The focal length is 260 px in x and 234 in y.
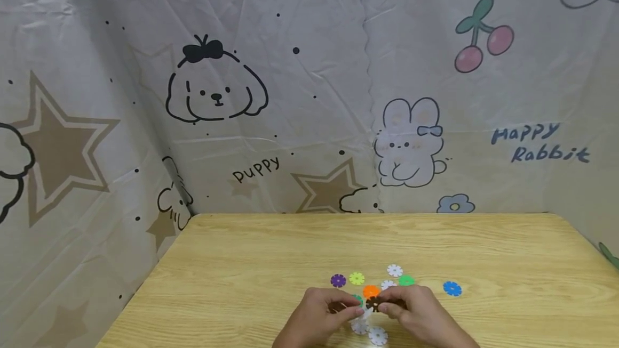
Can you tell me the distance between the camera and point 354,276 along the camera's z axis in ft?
1.847

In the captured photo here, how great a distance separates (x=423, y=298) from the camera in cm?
37.5

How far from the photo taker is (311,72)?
54.2 centimetres

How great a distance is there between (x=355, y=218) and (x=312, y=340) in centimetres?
38.2

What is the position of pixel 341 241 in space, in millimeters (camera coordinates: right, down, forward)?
(80, 187, 655)

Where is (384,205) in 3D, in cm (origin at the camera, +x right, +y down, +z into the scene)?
(20.5, 9.7, 71.4)

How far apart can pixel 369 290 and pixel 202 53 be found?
25.14 inches

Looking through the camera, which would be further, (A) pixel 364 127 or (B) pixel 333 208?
(B) pixel 333 208

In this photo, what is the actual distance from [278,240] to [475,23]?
0.649m

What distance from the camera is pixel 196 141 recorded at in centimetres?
65.7

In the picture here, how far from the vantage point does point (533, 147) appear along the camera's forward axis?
1.896 feet

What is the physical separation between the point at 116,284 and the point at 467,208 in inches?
32.70

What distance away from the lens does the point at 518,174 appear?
0.612m

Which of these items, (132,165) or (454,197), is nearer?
(132,165)

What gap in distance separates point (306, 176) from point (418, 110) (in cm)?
31.1

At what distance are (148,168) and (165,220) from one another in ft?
0.516

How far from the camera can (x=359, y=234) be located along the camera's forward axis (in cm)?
67.0

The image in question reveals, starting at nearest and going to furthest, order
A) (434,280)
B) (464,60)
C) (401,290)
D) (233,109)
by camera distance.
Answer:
1. (401,290)
2. (464,60)
3. (434,280)
4. (233,109)

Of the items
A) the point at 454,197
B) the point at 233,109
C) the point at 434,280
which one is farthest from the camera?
the point at 454,197

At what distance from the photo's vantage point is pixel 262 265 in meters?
0.616

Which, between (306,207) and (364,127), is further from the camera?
(306,207)

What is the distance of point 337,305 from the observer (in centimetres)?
46.4

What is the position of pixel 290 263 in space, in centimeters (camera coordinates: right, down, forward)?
(-4.3, 23.1, 61.1)
